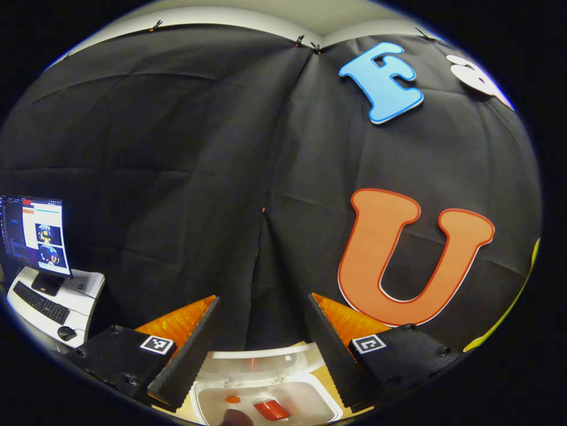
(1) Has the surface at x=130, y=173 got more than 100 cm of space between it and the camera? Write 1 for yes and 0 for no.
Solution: 0
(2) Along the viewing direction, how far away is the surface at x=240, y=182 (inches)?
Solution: Approximately 21.0 in.
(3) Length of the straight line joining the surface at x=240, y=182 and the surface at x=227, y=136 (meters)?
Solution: 0.162 m
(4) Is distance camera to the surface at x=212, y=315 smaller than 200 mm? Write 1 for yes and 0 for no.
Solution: 1
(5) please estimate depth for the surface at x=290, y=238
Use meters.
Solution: Estimated at 0.492 m.
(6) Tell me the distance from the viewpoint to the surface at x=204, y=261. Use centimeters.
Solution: 54.6 cm.
